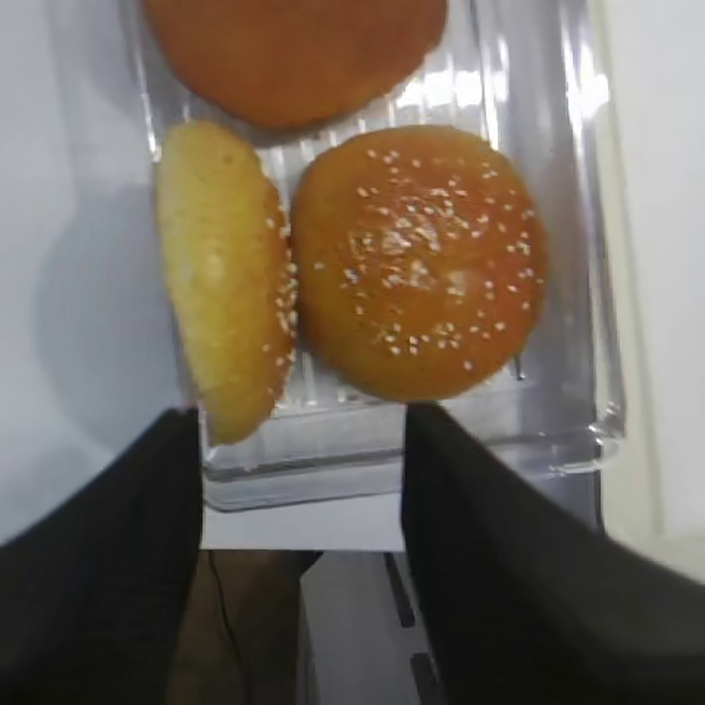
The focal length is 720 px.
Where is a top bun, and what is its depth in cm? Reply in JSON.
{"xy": [282, 65], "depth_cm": 23.4}
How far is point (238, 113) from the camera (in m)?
0.24
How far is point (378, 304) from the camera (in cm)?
22.2
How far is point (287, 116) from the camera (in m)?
0.24
